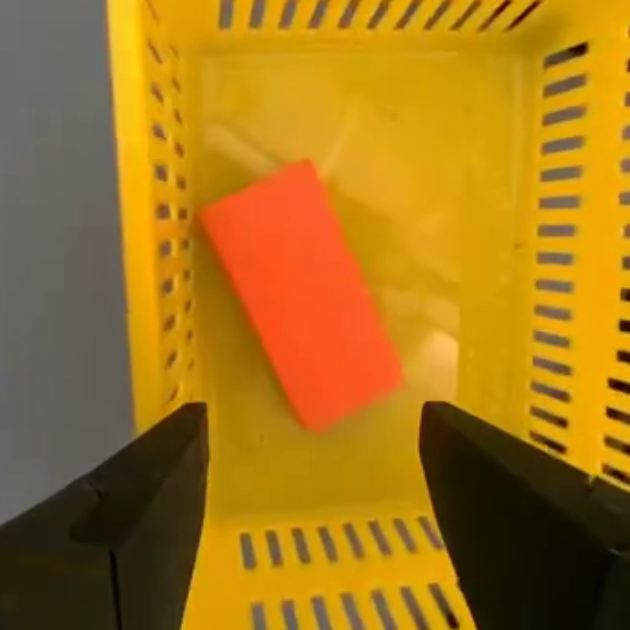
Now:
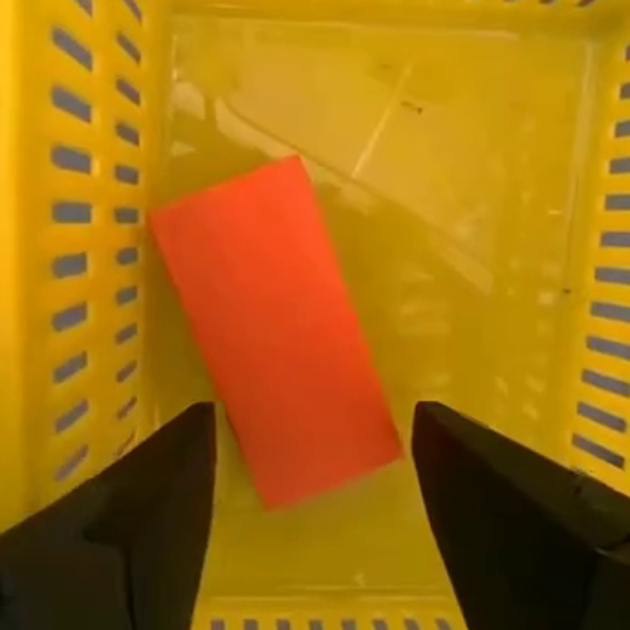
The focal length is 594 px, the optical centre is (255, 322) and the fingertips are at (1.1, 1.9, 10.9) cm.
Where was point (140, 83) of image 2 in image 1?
[182, 110]
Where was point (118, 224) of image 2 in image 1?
[180, 219]
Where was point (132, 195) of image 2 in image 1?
[184, 197]
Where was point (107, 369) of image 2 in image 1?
[184, 327]
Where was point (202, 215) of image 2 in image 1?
[242, 208]
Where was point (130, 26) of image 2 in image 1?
[176, 69]
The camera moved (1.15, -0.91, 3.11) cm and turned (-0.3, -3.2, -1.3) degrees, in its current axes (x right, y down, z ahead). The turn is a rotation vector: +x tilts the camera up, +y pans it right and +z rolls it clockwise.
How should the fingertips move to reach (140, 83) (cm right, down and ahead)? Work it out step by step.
Match in image 1: (182, 110)
Lens distortion: small
With the camera's turn undone = (182, 110) rotated by (0.3, 3.2, 1.3) degrees = (220, 106)
Parallax in x = 220 − 140 = 80 px
Pixels from centre = 220 − 255 = -35 px
Depth = (focal length × move right − pixels from centre × move ahead) ÷ parallax = (594 × 1.15 − (-35) × 3.11) ÷ 80 = (683.1 − (-108.85)) ÷ 80 = 791.95 ÷ 80 = 9.9 cm
Right of the camera = (x − centre x) × depth ÷ focal length = (140 − 255) × 9.9 ÷ 594 = -1.9 cm
Down from the camera = (y − centre y) × depth ÷ focal length = (83 − 322) × 9.9 ÷ 594 = -4.0 cm
From the fingertips = (right, down, depth) − fingertips = (-1.9, -4.0, 9.9) − (1.1, 1.9, 10.9) = (-3.0, -5.9, -1.0) cm
Between the fingers? no
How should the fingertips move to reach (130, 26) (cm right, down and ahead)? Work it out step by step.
Match in image 1: (176, 69)
Lens distortion: small
With the camera's turn undone = (176, 69) rotated by (0.3, 3.2, 1.3) degrees = (215, 65)
Parallax in x = 215 − 130 = 85 px
Pixels from centre = 215 − 255 = -40 px
Depth = (focal length × move right − pixels from centre × move ahead) ÷ parallax = (594 × 1.15 − (-40) × 3.11) ÷ 85 = (683.1 − (-124.4)) ÷ 85 = 807.5 ÷ 85 = 9.5 cm
Right of the camera = (x − centre x) × depth ÷ focal length = (130 − 255) × 9.5 ÷ 594 = -2.0 cm
Down from the camera = (y − centre y) × depth ÷ focal length = (26 − 322) × 9.5 ÷ 594 = -4.7 cm
From the fingertips = (right, down, depth) − fingertips = (-2.0, -4.7, 9.5) − (1.1, 1.9, 10.9) = (-3.1, -6.6, -1.4) cm
Between the fingers? no
